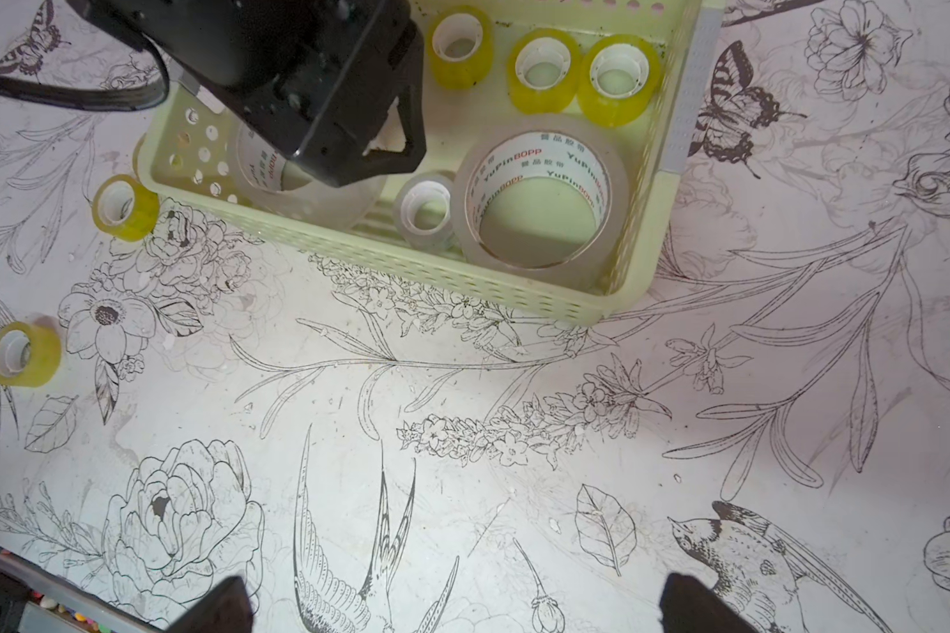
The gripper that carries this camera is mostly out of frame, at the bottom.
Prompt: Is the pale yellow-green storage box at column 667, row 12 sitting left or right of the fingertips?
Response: right

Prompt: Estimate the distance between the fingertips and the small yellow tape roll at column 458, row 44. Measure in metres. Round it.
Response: about 0.34 m

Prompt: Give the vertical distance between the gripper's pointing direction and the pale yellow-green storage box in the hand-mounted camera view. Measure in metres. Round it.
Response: 0.15 m up

